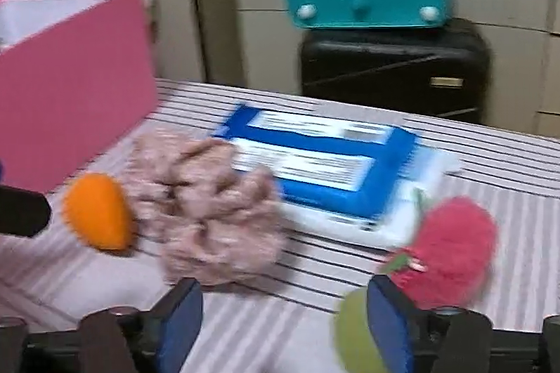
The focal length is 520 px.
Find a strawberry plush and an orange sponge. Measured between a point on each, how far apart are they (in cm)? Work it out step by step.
Strawberry plush: at (445, 251), depth ~ 21.8 cm
Orange sponge: at (98, 212), depth ~ 28.5 cm
Difference across the image ~ 17.6 cm
Depth difference = 28.5 - 21.8 = 6.7 cm
Total distance = sqrt(difference across the image**2 + depth difference**2) = sqrt(17.6**2 + 6.7**2) = 18.8 cm
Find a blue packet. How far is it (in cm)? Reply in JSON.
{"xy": [326, 163], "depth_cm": 30.3}
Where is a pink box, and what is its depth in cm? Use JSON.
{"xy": [10, 135], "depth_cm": 30.9}
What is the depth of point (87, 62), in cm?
36.0
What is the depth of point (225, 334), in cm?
24.2
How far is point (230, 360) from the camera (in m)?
0.230
